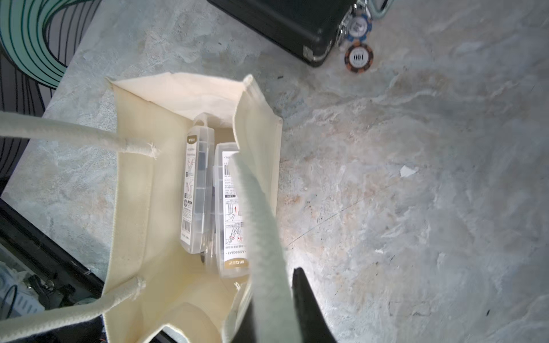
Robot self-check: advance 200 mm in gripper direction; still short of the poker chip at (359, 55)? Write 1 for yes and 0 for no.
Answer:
1
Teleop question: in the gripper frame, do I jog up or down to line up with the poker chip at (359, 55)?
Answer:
up
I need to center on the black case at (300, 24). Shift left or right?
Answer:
right
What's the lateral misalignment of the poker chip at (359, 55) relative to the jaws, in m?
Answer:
right 0.117 m
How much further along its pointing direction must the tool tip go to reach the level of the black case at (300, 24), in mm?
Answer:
218 mm
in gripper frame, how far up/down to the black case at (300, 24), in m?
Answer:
up 0.130 m
